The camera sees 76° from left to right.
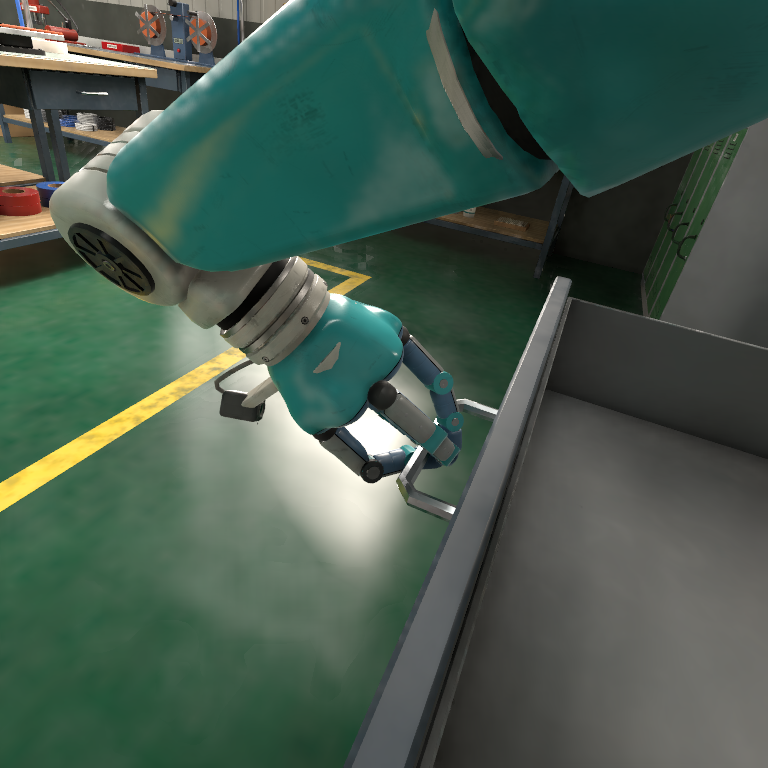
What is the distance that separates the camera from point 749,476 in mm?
428

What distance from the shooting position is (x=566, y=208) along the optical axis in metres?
3.257

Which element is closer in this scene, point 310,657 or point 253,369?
point 310,657

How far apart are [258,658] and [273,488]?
0.421 m

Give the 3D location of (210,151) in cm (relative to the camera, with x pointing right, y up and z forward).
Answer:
(-5.1, 6.8, 14.3)

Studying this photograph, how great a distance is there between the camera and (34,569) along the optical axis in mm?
955

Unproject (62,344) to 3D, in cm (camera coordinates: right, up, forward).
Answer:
(-108.1, 13.3, 164.9)

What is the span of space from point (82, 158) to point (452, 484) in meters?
4.452

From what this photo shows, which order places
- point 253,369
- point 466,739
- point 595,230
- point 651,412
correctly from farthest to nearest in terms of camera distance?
point 595,230 > point 253,369 > point 651,412 > point 466,739

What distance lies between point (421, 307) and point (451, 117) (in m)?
2.264

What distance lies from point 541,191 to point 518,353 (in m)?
1.846

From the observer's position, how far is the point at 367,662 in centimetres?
88.8

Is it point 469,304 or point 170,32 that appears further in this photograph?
point 170,32

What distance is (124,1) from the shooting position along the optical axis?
3966 millimetres

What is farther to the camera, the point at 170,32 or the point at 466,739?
the point at 170,32

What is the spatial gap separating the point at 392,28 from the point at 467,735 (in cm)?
26.8

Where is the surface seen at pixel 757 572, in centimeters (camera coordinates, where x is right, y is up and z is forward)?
(25.5, -12.9, 33.5)

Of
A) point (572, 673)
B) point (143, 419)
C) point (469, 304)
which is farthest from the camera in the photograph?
point (469, 304)

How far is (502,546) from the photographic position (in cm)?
32.5

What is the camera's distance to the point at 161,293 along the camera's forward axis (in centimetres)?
23.2

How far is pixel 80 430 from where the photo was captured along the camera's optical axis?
4.281ft

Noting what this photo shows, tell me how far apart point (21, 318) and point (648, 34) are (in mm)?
2160

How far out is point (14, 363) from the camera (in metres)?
1.521
